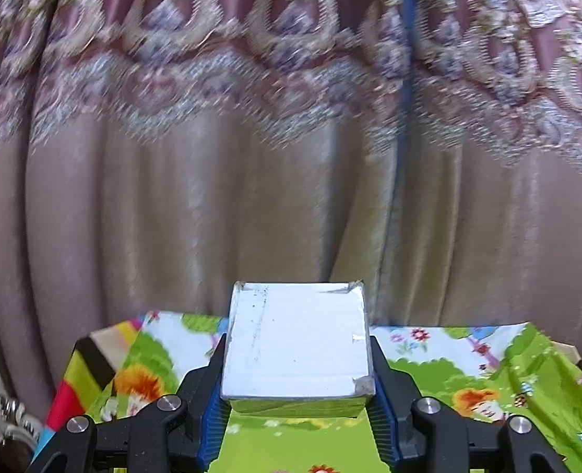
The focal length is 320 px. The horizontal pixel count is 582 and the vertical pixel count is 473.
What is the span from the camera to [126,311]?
57.9 cm

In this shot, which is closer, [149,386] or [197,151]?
[149,386]

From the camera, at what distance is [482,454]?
0.06 meters

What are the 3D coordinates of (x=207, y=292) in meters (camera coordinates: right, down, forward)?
(-0.182, 0.120, 0.678)

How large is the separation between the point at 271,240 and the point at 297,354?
533mm

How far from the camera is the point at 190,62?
21.31 inches

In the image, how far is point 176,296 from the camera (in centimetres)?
64.2

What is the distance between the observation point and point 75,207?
0.52 m

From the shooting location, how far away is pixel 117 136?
1.682 feet

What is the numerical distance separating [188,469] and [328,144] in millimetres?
598

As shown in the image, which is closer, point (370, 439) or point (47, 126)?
point (370, 439)

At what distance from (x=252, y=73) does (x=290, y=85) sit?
3.80 inches

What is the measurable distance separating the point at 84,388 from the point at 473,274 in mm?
776

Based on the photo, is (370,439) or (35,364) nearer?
(370,439)

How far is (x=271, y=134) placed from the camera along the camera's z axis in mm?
564

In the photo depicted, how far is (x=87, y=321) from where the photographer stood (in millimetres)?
553

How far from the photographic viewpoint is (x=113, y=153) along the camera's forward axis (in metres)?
0.52

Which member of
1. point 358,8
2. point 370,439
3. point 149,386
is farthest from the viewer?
point 358,8

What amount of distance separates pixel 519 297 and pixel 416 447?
824 millimetres

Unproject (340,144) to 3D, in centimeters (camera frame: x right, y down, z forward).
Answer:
(9.5, -17.9, 60.7)

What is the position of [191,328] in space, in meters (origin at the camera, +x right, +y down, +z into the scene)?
(-0.203, 0.185, 0.617)

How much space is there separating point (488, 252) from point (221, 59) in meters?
0.72

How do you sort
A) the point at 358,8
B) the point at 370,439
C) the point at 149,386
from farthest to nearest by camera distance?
the point at 358,8 → the point at 149,386 → the point at 370,439
